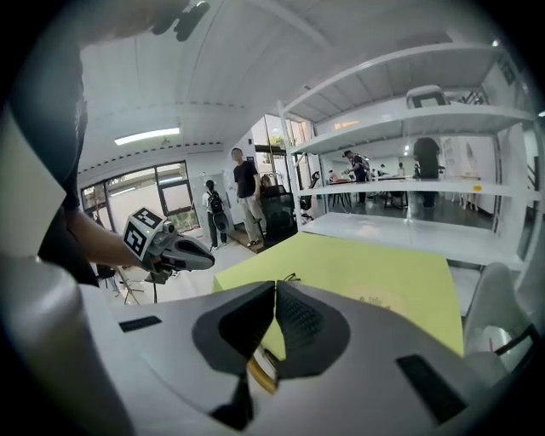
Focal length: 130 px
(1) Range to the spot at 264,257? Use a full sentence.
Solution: The spot at 264,257 appears at a camera distance of 620 millimeters.
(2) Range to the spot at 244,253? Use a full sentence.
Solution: The spot at 244,253 appears at a camera distance of 2388 millimeters.
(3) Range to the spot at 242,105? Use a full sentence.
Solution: The spot at 242,105 appears at a camera distance of 1985 millimeters.
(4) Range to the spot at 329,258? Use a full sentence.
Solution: The spot at 329,258 appears at a camera distance of 512 millimeters.
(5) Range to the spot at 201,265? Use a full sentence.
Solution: The spot at 201,265 appears at a camera distance of 225 millimeters.
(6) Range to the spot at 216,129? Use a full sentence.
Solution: The spot at 216,129 appears at a camera distance of 2687 millimeters.
